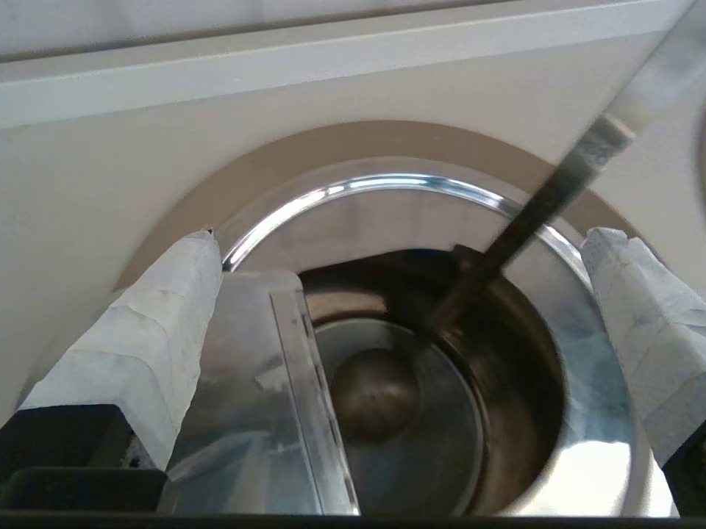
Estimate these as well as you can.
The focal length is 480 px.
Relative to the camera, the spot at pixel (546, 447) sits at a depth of 0.219 m.
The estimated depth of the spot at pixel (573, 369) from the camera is 0.238 m.
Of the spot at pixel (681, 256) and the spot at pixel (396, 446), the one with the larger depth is the spot at pixel (681, 256).
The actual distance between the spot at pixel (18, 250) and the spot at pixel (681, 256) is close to 0.363 m.
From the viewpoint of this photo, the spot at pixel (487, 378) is 0.238 m away.
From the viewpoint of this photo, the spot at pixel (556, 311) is 0.253 m away.
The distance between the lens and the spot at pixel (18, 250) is 0.242 m.
